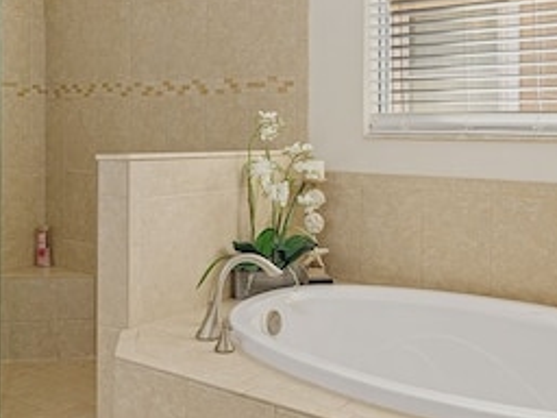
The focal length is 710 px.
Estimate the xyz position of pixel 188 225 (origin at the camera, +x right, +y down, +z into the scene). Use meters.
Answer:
(-0.28, 0.05, 2.19)

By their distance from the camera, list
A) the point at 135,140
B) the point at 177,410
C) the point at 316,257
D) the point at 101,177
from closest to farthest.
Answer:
the point at 177,410 → the point at 101,177 → the point at 316,257 → the point at 135,140

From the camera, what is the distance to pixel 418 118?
2492 mm

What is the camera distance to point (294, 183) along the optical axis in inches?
101

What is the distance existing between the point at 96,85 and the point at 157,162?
1.55m

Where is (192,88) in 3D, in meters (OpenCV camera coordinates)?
(-0.37, -0.53, 3.06)

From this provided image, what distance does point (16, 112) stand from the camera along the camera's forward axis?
11.7ft

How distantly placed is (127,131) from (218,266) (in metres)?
1.30

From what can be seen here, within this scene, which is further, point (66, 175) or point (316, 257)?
point (66, 175)

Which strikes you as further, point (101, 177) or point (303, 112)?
point (303, 112)

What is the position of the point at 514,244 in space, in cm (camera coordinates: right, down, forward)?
(75, 11, 228)

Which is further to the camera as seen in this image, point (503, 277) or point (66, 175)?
point (66, 175)

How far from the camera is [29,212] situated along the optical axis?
12.0 ft

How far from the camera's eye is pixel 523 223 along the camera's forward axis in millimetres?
2263

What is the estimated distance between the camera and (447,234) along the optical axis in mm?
2414

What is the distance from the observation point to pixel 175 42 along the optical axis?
3.11 m

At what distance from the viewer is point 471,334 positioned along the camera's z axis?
218 centimetres

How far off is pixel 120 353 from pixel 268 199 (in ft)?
2.77

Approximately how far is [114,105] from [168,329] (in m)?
1.66

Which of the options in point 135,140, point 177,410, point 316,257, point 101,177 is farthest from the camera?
point 135,140

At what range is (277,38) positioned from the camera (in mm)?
2745

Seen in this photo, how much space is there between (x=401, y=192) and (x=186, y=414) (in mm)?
1173

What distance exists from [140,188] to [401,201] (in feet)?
3.14
